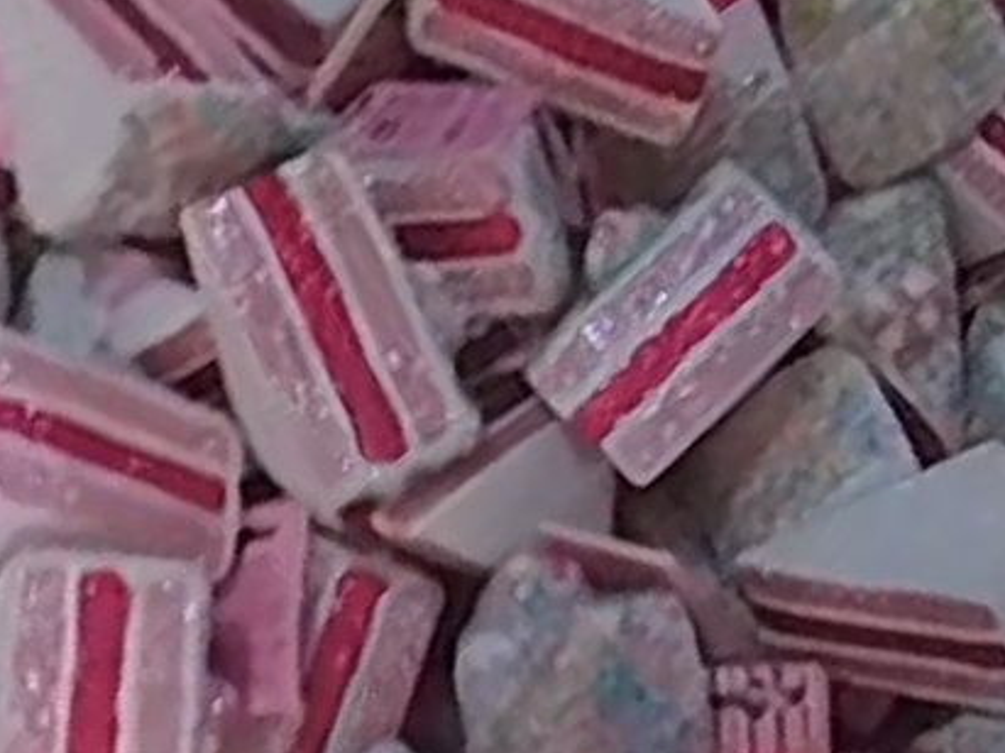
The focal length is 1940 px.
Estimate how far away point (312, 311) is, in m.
0.523
